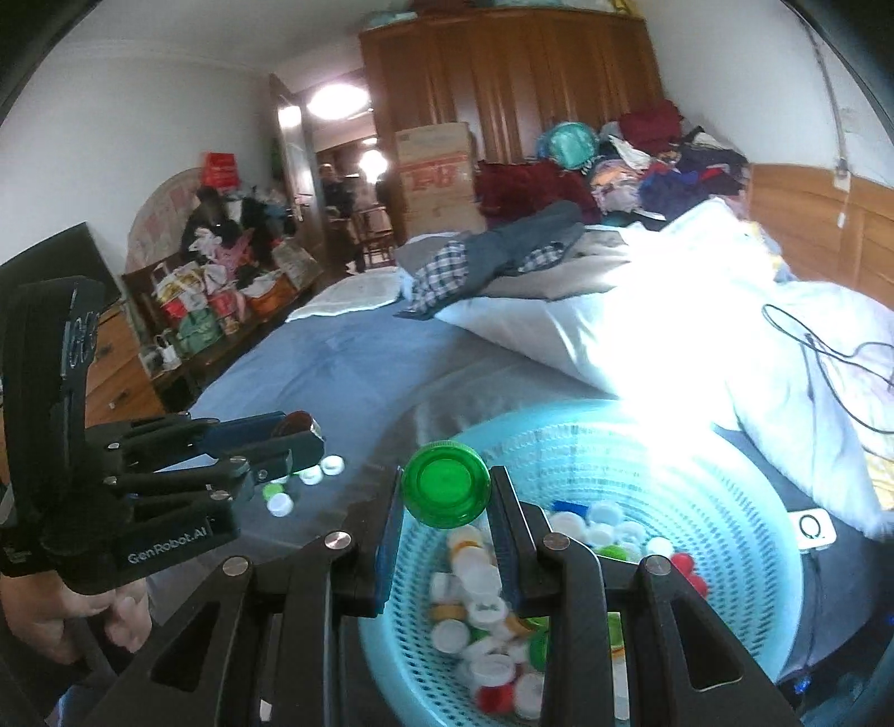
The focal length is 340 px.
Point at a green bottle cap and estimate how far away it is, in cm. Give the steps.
Pixel: (445, 485)
Opposite edges: (441, 440), (450, 529)
Apparent span = sqrt((450 - 441)^2 + (529 - 440)^2) = 89 px
Actual span ≈ 3.0 cm
Depth = focal length * actual span / apparent span = 340 * 3.0 / 89 = 11.5 cm
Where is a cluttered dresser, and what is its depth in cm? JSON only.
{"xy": [212, 302], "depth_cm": 140.3}
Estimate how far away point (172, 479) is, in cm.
10.1
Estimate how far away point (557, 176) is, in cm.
143.0
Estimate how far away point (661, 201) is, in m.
1.109
